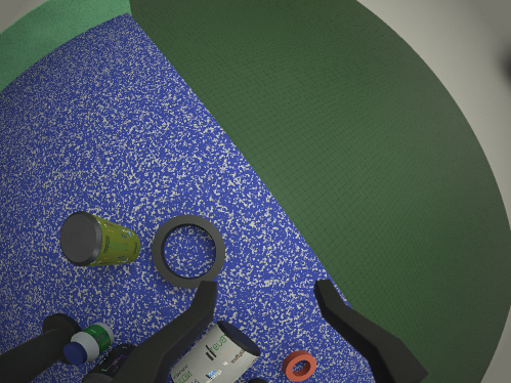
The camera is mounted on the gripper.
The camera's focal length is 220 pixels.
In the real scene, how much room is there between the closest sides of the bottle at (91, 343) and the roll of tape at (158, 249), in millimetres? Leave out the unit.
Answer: 133
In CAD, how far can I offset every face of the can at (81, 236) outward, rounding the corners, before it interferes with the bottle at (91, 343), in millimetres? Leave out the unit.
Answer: 106
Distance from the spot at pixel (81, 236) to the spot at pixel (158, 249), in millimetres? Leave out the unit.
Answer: 122
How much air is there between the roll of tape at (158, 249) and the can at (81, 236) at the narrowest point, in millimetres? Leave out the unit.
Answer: 22
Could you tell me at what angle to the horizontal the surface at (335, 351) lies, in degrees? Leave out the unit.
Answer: 0
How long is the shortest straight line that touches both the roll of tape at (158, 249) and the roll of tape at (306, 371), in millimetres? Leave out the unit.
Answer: 179
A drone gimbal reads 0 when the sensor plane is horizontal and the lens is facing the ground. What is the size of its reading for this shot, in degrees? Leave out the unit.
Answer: 21
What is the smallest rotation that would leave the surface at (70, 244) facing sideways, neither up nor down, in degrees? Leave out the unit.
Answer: 90
